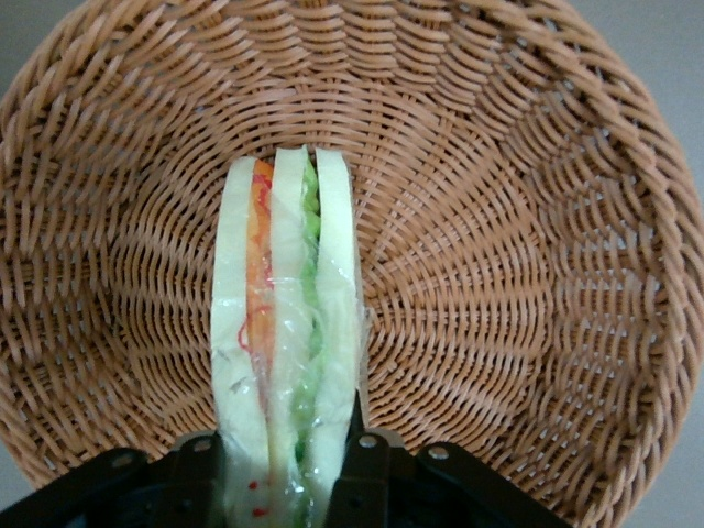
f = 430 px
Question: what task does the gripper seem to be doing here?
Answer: moving a sandwich into or out of a basket

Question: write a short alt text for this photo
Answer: gripper holding a wrapped sandwich over a wicker basket

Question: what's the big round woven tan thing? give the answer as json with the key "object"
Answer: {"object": "wicker basket"}

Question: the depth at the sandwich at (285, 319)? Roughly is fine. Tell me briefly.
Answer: Roughly 122 millimeters from the viewpoint.

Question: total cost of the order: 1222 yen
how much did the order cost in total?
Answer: 1222 yen

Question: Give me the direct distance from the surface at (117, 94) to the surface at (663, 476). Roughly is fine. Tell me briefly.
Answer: Around 319 millimeters.

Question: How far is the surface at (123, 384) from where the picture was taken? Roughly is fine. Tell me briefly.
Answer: That's 217 millimeters.

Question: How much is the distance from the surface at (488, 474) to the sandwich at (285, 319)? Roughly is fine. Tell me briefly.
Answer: I get 65 millimeters.

